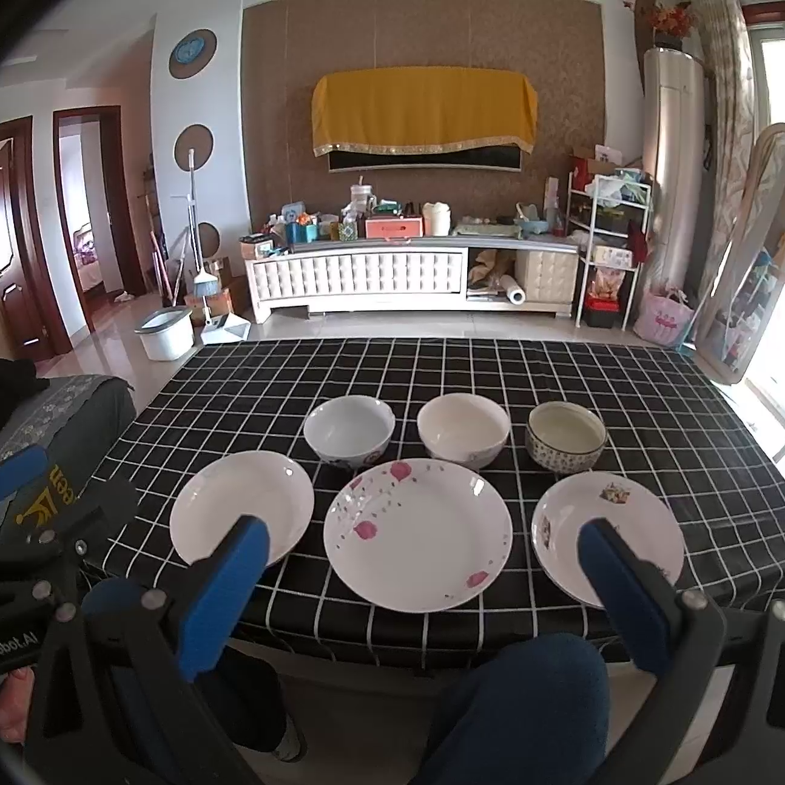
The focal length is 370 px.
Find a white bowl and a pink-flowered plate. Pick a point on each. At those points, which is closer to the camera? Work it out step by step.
White bowl: pixel (349, 429), depth ≈ 49.4 cm
Pink-flowered plate: pixel (418, 534), depth ≈ 38.7 cm
Depths: 38.7 < 49.4
Closer: pink-flowered plate
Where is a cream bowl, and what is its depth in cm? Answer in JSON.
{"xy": [464, 429], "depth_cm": 49.3}
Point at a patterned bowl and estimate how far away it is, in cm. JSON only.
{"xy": [566, 437], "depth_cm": 45.8}
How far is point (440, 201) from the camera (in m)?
1.860
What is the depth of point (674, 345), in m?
1.683
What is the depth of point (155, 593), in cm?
6.2
